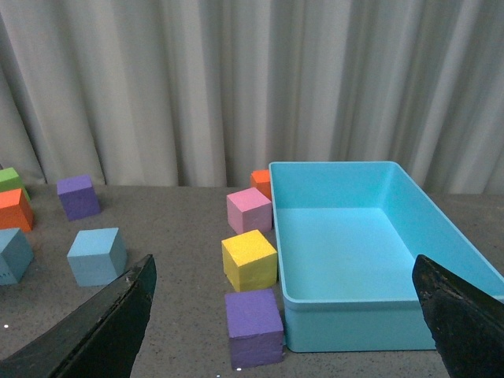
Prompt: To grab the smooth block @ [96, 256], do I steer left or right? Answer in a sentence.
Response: In the photo, the smooth block @ [96, 256] is found to the left of the gripper.

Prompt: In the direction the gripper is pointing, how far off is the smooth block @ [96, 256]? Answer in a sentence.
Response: Only counting the approach direction, the smooth block @ [96, 256] is forward of the fingertip plane by 253 mm.

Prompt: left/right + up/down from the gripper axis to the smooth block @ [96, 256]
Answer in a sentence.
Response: Aligning the claw with the smooth block @ [96, 256] in gripper coordinates takes 225 mm left and 222 mm down.

